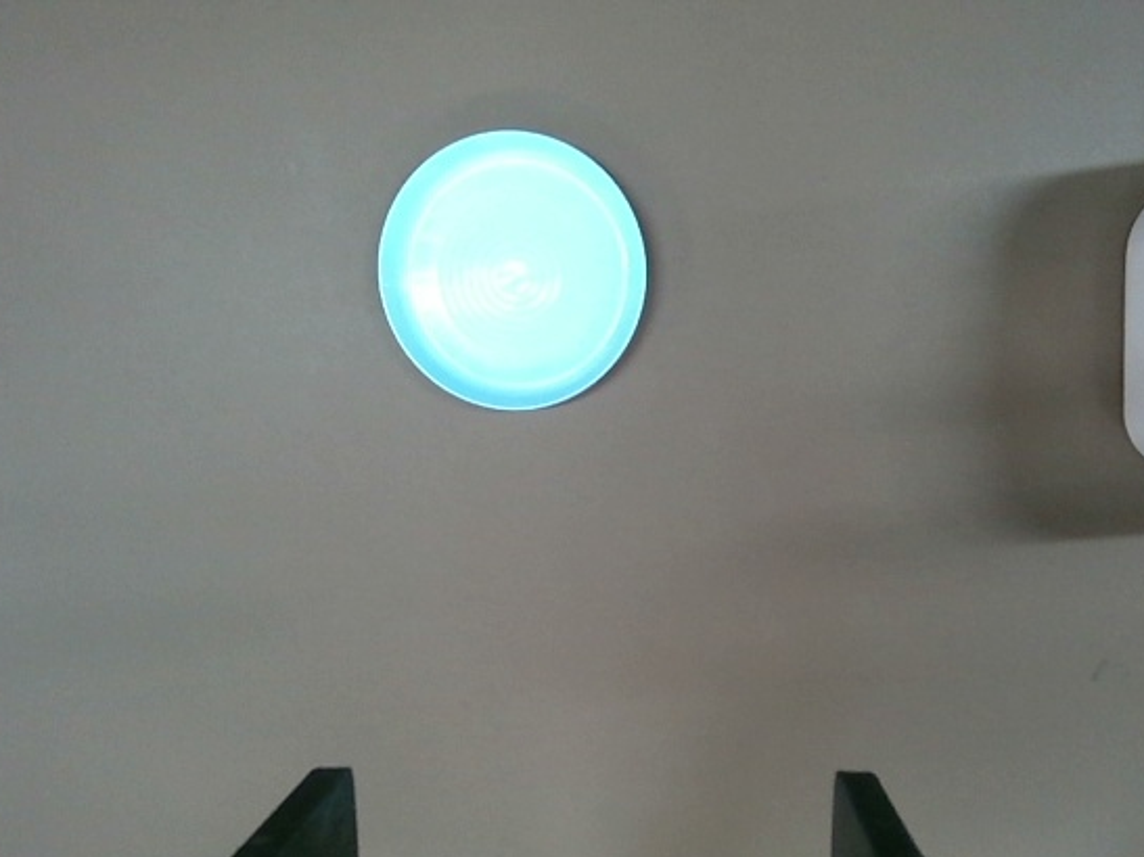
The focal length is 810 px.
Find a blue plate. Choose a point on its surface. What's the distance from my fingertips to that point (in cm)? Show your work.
Where the fingertips would meet: at (593, 817), depth ≈ 16.4 cm
Blue plate: at (509, 249), depth ≈ 56.2 cm
Ahead = object depth - fingertip depth = 56.2 - 16.4 = 39.8 cm
Right of the fingertips ≈ -8.3 cm
Down from the fingertips ≈ -24.3 cm
Distance = √(ahead² + right² + down²) = √(39.8² + (-8.3)² + (-24.3)²) = 47.4 cm
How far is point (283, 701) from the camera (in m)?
0.646
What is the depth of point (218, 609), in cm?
63.1
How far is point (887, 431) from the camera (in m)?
0.585
